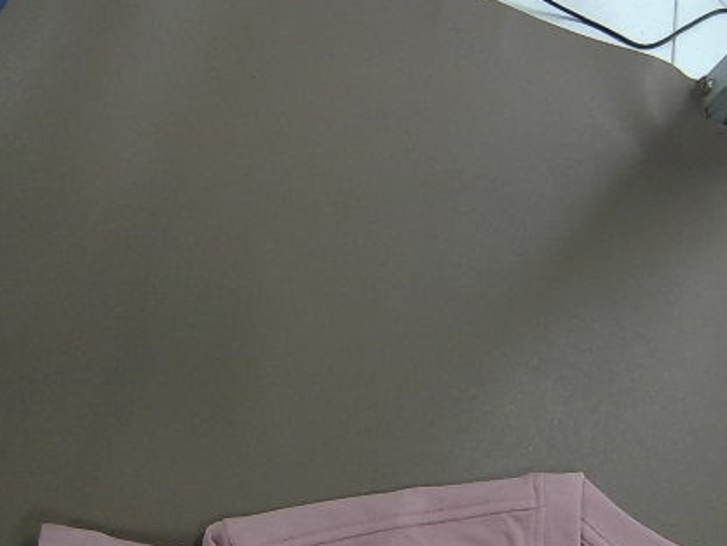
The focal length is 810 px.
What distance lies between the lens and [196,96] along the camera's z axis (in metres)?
0.39

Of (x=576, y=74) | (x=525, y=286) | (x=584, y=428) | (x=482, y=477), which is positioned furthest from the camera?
(x=576, y=74)

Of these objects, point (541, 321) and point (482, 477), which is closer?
point (482, 477)

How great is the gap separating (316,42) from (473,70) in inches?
3.41

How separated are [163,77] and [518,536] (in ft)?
0.86

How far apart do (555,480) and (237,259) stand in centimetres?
16.7

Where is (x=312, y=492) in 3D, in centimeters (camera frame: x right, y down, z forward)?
(-2.0, 8.6, 31.8)

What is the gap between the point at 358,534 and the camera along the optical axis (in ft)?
1.03

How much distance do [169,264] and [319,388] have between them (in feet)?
0.27

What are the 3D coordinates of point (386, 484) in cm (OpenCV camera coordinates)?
(0.9, 8.6, 32.7)

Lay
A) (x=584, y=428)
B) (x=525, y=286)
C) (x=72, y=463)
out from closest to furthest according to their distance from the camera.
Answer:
(x=72, y=463)
(x=584, y=428)
(x=525, y=286)

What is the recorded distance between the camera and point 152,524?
299 mm

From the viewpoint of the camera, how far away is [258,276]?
1.162ft

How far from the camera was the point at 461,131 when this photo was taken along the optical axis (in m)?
0.42

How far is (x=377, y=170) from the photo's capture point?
1.298ft

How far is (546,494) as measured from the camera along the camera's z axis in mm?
339

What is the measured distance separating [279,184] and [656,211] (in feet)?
0.66

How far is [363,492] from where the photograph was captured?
1.060 feet

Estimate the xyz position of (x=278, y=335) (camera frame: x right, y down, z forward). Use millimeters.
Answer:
(-36, 27, 344)

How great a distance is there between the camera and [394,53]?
0.43 metres

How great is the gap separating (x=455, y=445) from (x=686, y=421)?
118mm

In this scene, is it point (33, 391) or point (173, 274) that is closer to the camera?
point (33, 391)

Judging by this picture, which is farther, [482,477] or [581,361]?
[581,361]
